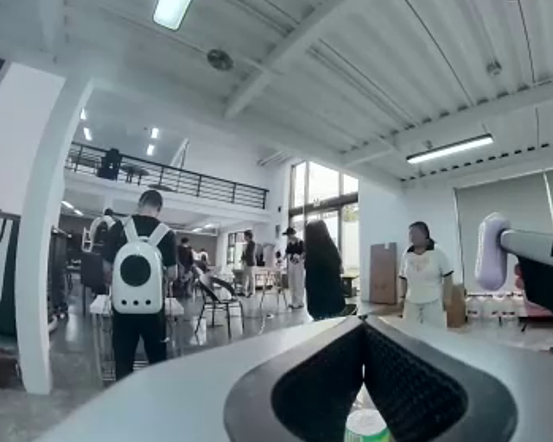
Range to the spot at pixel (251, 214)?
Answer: Approx. 5.3 m
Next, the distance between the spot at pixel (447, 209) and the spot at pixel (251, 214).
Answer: Approx. 4.0 m
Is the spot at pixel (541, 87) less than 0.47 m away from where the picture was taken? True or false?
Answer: False
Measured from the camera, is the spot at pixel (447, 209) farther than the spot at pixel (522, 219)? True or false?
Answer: True
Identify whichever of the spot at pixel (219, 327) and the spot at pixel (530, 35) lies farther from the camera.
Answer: The spot at pixel (219, 327)
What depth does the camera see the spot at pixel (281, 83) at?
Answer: Approx. 2.2 m
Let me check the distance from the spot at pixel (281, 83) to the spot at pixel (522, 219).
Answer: Approx. 4.2 m
